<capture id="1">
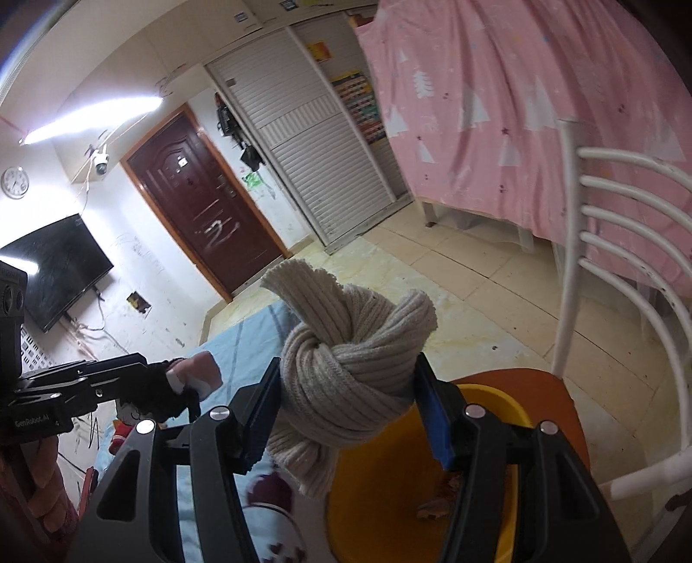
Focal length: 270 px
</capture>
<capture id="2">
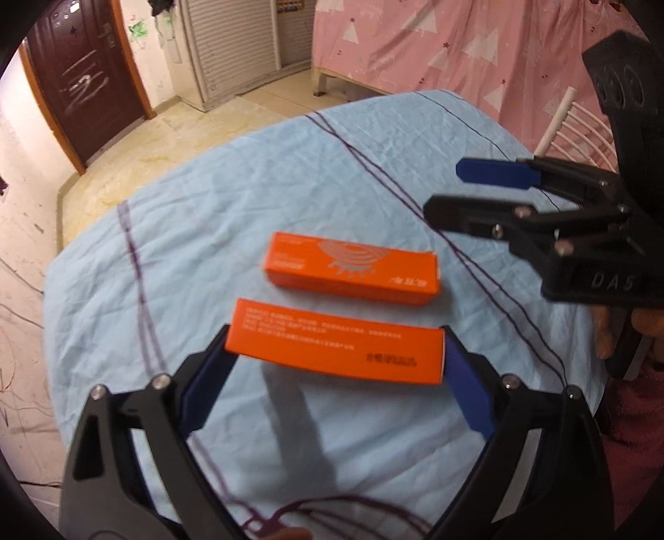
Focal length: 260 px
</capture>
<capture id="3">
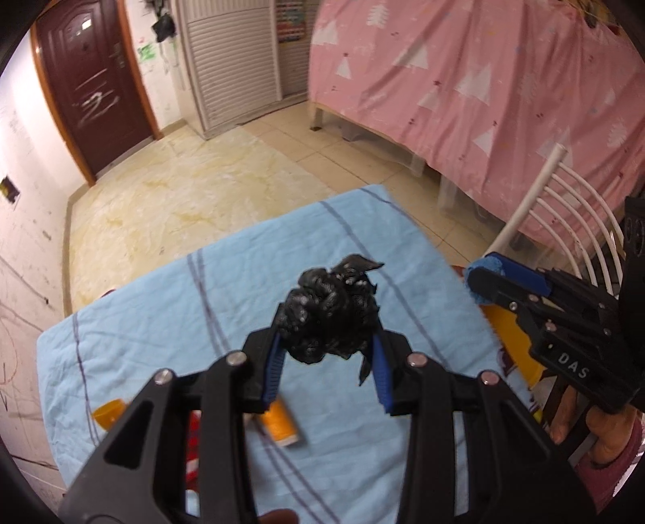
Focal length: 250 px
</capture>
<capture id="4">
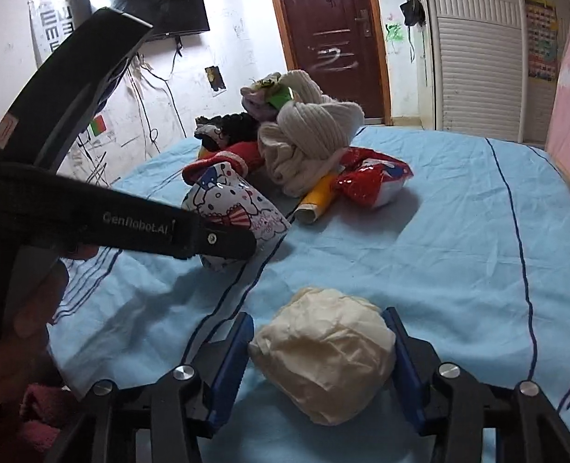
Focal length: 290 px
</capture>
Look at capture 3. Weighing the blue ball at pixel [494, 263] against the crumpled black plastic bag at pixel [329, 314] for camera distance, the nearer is the crumpled black plastic bag.
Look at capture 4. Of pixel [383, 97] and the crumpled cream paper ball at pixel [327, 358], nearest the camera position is the crumpled cream paper ball at pixel [327, 358].
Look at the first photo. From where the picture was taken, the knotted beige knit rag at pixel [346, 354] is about 0.10 m away.
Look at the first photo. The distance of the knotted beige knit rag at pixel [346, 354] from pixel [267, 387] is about 0.03 m.
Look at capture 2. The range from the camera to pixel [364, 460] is 0.10 m.
